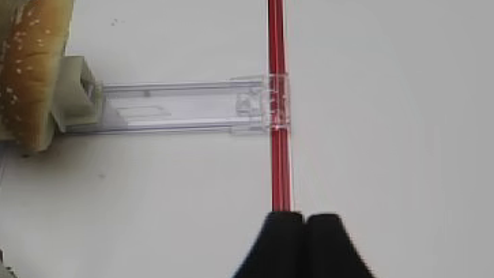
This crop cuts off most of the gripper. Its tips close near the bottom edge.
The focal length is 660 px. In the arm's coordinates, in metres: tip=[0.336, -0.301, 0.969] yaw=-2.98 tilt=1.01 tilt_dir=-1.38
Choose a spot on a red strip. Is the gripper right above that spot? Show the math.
Red strip: pixel (272, 36)
Spot straight below the gripper: below the image
Error right in the image ≈ -0.029 m
Error up in the image ≈ 0.242 m
Image right, in the arm's axes = (cos(yaw), sin(yaw)) = (cos(-2.98), sin(-2.98)) = (-0.987, -0.161)
Image up, in the arm's axes = (-sin(yaw), cos(yaw)) = (0.161, -0.987)
Move = error right × image right + error up × image up = -0.029 × (-0.987, -0.161) + 0.242 × (0.161, -0.987) = (0.068, -0.234) m
Target = tip + move = (0.336, -0.301) + (0.068, -0.234) = (0.404, -0.535) m
Distance to move = √(0.068² + (-0.234)²) = 0.244 m
Lined up (within 0.02 m)? 0.244 ≥ 0.02, so no
